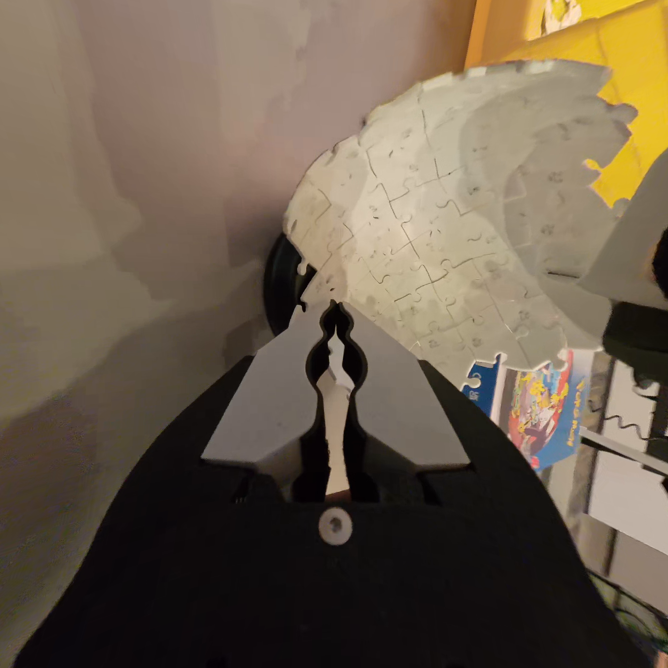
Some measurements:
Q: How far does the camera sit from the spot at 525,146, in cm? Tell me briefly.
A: It's 10.2 cm away.
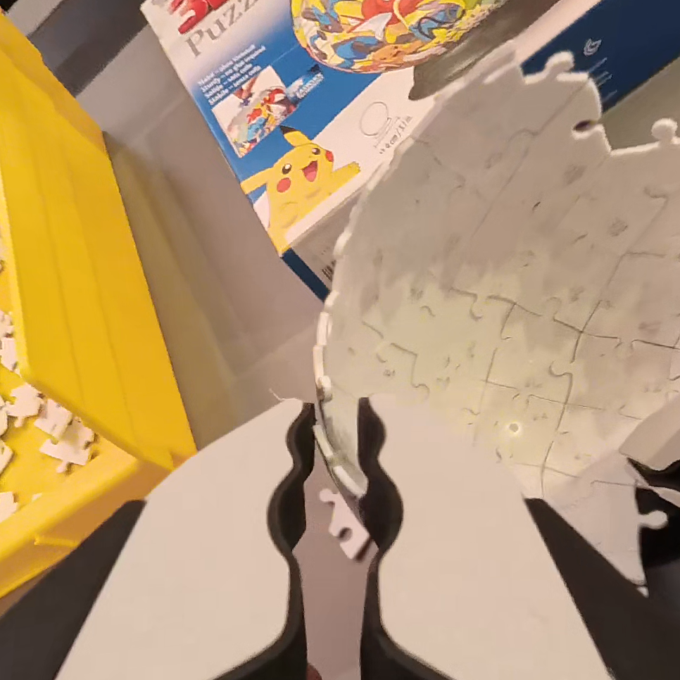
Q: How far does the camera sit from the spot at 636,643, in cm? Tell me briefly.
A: It's 6.4 cm away.
